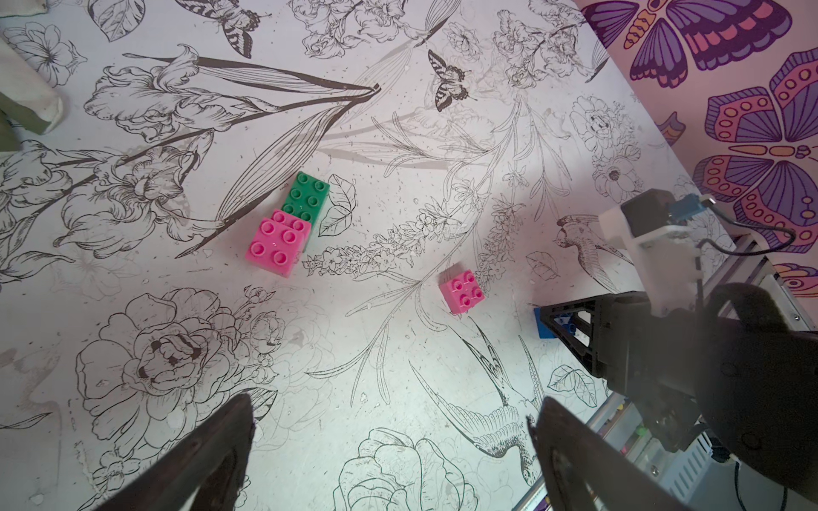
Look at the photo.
[request] To aim at the green brick seen at <308, 194>, where should the TCP go, across and up or down? Answer in a sentence.
[reply] Adjust 80mm to the left and 12mm up.
[request] Distance the end effector must still advance to draw level with the pink brick seen at <282, 235>? Tell me briefly.
[reply] Looks like 131mm.
[request] Shift the hand to face the pink brick seen at <282, 235>: how much over and up or down? Answer in a sentence.
[reply] Correction is 83mm to the left and 2mm up.
[request] Camera-to-green brick seen at <308, 194> range? Tell me briefly.
[reply] Maybe 264mm.
